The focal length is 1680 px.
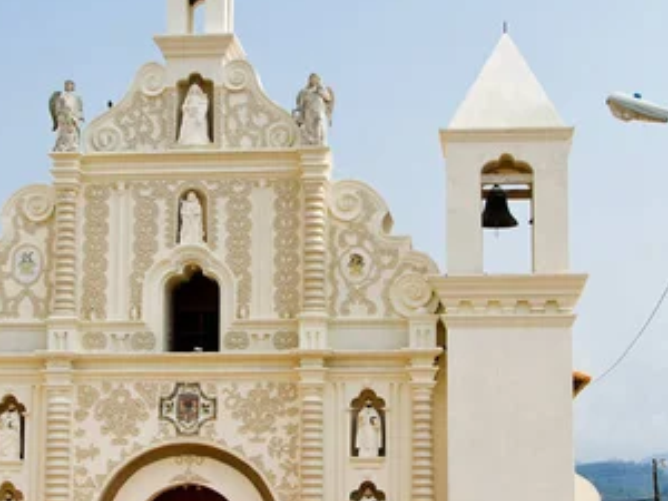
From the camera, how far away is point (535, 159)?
24.9 meters

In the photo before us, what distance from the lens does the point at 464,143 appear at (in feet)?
82.2

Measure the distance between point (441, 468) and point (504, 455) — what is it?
1.09m

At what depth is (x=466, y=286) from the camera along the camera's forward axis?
79.5 ft

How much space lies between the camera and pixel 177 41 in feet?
84.7

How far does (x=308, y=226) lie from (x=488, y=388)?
360 centimetres

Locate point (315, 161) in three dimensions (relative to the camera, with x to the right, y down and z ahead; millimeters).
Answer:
(-282, -1325, 25010)

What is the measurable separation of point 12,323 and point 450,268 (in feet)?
22.0

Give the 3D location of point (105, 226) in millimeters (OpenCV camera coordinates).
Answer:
(-3466, -372, 25438)

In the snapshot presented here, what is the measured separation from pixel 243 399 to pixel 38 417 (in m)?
3.12

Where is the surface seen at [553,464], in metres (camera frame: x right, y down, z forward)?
(3.13, 3.05, 24.00)

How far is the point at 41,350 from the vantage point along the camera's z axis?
25058 millimetres

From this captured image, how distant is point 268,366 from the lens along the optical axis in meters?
24.8

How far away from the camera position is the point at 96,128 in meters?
25.7

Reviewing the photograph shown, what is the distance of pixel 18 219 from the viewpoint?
25815 mm

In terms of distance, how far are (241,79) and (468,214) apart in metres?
4.09

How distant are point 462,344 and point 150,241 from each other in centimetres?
497

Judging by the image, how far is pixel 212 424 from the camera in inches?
975
